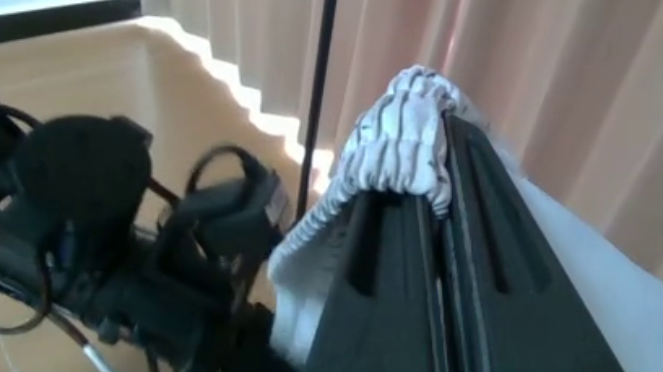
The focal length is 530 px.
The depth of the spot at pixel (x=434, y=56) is 96.3 centimetres.
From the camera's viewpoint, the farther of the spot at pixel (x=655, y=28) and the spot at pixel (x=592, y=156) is the spot at pixel (x=592, y=156).
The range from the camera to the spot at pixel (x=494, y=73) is 87.1 centimetres.
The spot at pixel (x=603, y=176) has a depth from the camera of 82.6 centimetres.
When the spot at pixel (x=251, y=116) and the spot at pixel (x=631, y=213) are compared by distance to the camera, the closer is the spot at pixel (x=631, y=213).
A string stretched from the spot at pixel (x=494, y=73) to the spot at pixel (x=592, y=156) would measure 21.2 centimetres.
